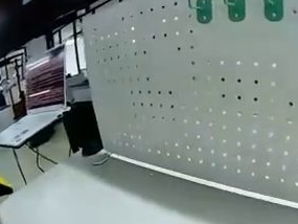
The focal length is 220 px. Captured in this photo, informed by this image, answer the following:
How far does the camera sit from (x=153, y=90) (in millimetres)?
418

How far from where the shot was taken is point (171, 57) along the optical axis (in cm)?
36.6

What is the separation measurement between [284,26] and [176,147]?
28.7 centimetres

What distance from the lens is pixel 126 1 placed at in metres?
0.402

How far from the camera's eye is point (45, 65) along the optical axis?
2.741 ft

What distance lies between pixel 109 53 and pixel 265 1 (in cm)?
33.0

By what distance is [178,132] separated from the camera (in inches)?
16.05

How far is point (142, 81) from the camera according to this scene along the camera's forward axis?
0.429m

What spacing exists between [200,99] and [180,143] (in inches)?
4.06

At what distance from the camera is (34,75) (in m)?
0.888

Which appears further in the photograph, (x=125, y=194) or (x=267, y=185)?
(x=125, y=194)

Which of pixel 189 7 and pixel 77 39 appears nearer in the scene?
pixel 189 7

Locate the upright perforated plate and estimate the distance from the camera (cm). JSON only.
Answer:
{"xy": [285, 83], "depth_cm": 25.0}

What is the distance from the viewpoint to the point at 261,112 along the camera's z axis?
286 millimetres

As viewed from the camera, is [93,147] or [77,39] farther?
[77,39]

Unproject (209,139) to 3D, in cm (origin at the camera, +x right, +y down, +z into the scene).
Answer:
(10.3, 4.7, 36.4)

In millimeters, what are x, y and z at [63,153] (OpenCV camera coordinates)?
(-1089, 441, 2593)

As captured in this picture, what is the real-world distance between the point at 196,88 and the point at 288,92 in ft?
0.482
